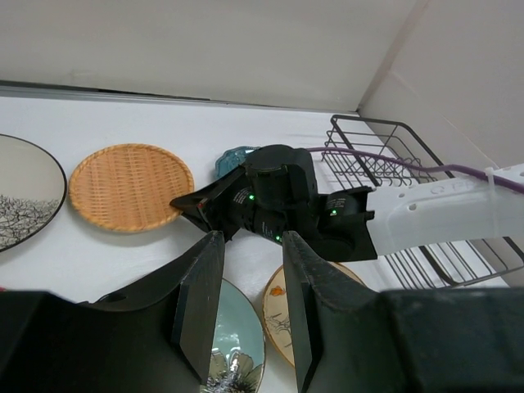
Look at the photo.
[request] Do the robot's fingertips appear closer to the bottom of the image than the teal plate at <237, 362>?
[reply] no
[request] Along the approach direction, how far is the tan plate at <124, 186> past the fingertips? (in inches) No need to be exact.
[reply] 10 in
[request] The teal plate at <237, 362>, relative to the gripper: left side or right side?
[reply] left
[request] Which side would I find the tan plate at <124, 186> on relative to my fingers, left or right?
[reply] left
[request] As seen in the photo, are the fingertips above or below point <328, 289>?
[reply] above
